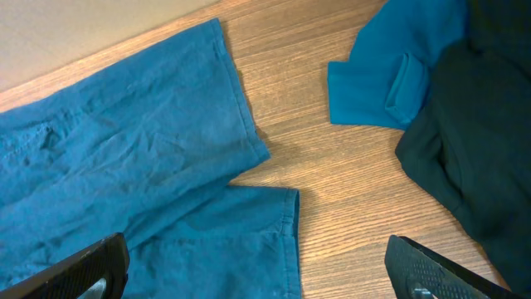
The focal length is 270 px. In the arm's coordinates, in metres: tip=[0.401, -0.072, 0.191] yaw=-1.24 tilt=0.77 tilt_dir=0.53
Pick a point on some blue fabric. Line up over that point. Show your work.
Blue fabric: pixel (378, 83)
Where the gripper would land: (299, 242)
Error right in the image ~ 0.096 m
Error up in the image ~ 0.171 m
Image right, in the arm's axes = (cos(yaw), sin(yaw)) = (cos(-1.24), sin(-1.24)) = (0.325, -0.946)
Image up, in the arm's axes = (-sin(yaw), cos(yaw)) = (0.946, 0.325)
Move = error right * image right + error up * image up = 0.096 * (0.325, -0.946) + 0.171 * (0.946, 0.325) = (0.193, -0.035) m
Target = tip + move = (0.401, -0.072) + (0.193, -0.035) = (0.594, -0.107) m
Length of the move = sqrt(0.193**2 + (-0.035)**2) = 0.196 m
Lined up to begin with (within 0.02 m)? 0.196 >= 0.02, so no
